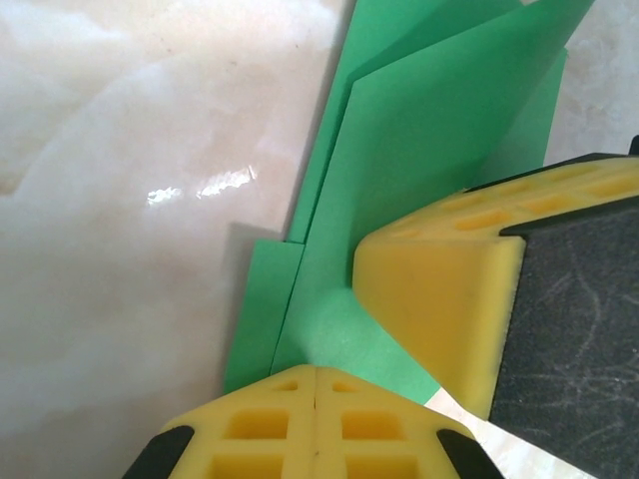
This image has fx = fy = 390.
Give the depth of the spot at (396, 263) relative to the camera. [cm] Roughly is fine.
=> 8 cm.
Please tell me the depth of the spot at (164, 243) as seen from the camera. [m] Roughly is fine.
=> 0.07 m.
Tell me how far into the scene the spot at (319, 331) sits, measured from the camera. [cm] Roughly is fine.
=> 9 cm.
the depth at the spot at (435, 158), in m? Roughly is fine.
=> 0.10 m.
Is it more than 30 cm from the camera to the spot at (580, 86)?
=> No.
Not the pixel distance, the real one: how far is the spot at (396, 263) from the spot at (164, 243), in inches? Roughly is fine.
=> 2 in.
